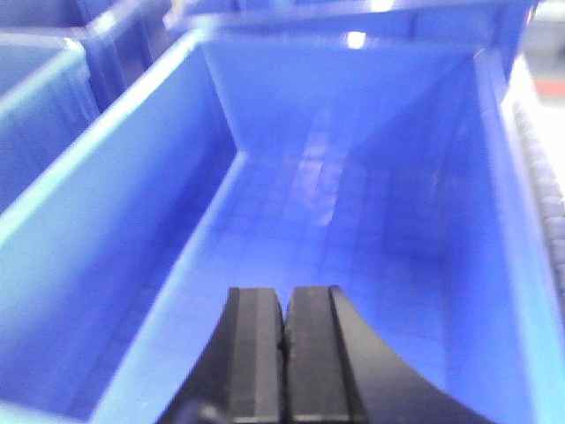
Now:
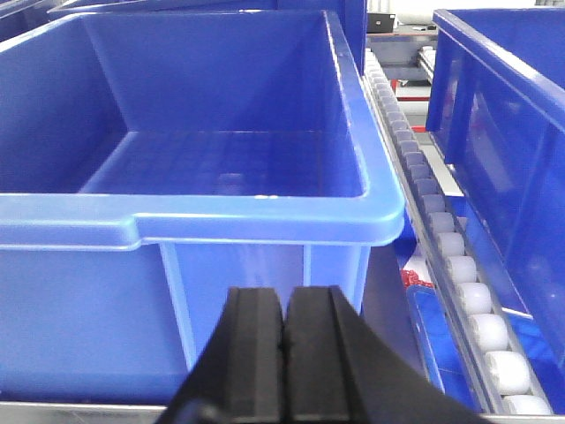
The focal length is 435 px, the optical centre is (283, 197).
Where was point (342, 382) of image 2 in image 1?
on the gripper
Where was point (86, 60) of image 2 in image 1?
[204, 89]
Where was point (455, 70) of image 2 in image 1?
out of view
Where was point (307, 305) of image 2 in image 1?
on the gripper
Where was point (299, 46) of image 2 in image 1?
[436, 85]
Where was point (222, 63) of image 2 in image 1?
[344, 97]
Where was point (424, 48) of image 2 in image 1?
out of view
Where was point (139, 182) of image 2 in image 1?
[247, 227]
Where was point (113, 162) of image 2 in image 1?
[223, 195]
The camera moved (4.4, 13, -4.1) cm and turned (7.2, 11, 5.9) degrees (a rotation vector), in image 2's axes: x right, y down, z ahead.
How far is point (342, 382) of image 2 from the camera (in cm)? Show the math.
Match in image 1: it moves with the camera, so can't triangulate
Depth by eye ≈ 7.8 cm
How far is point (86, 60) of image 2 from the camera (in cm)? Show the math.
Match in image 1: (204, 89)
Lens distortion: small
Without the rotation = (204, 89) rotated by (-7.2, -11, -5.9) degrees = (108, 154)
Shift in y = 154 − 60 = 94 px
Pixels from centre = 154 − 197 = -43 px
Depth = (focal length × move down − pixels from centre × move ahead) / shift = (435 × 13 − (-43) × (-4.1)) / 94 = (5655 − 176.3) / 94 = 5478.7 / 94 = 58.3 cm
